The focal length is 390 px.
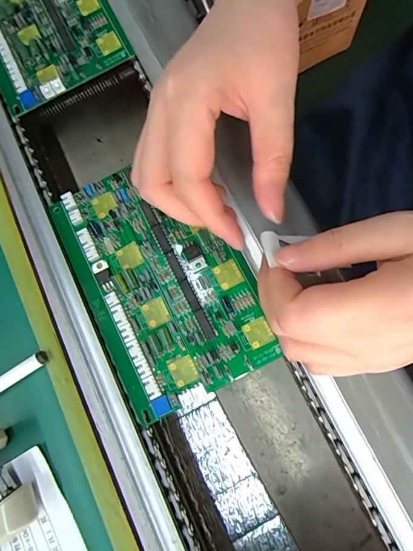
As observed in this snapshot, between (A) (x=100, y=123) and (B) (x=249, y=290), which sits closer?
(B) (x=249, y=290)

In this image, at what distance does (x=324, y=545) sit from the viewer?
0.969 ft

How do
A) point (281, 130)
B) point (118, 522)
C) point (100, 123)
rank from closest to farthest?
point (281, 130), point (118, 522), point (100, 123)

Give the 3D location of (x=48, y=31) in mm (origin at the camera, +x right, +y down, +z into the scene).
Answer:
(-117, -181, 289)

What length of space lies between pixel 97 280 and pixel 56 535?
5.62 inches

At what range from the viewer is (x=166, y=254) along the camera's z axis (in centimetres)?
24.7

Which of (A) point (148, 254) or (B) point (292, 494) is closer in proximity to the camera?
(A) point (148, 254)

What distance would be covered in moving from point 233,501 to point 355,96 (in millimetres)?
373

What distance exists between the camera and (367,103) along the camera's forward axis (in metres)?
0.365

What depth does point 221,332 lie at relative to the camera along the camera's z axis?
0.235m

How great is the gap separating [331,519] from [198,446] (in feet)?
0.379

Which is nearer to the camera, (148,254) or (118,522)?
(118,522)

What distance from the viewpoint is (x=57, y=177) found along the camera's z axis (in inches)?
14.58

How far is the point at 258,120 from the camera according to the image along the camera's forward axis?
0.581 ft

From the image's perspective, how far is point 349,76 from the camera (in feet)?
1.312

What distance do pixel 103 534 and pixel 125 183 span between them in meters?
0.207

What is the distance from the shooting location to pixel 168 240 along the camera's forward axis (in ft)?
0.815

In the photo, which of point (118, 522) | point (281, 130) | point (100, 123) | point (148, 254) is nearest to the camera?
point (281, 130)

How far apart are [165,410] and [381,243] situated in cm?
14.6

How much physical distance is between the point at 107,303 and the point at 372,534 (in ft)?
0.865

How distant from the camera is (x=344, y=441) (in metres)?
0.216

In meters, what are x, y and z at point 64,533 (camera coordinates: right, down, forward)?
(-0.077, 0.139, 0.212)

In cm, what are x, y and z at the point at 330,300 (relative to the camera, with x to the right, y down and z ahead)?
(4.9, 1.0, 15.4)
